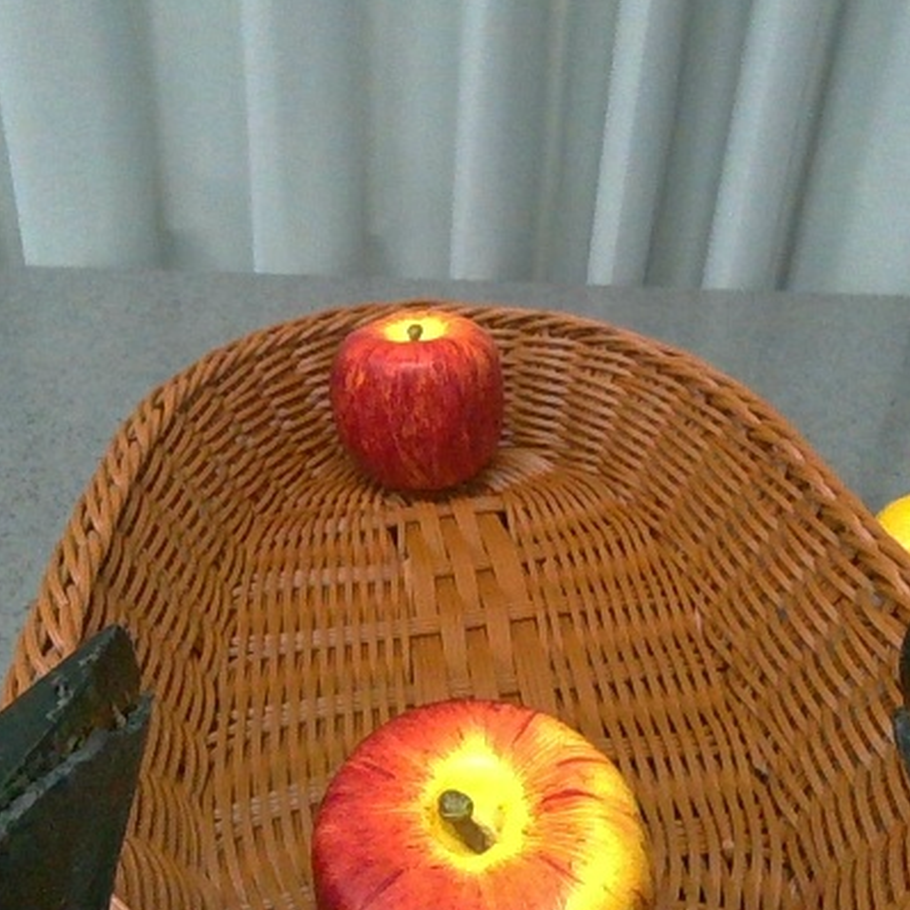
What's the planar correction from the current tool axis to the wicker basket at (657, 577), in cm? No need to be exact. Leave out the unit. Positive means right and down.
(8, 14)
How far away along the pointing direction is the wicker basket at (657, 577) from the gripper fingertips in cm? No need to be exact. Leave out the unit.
19
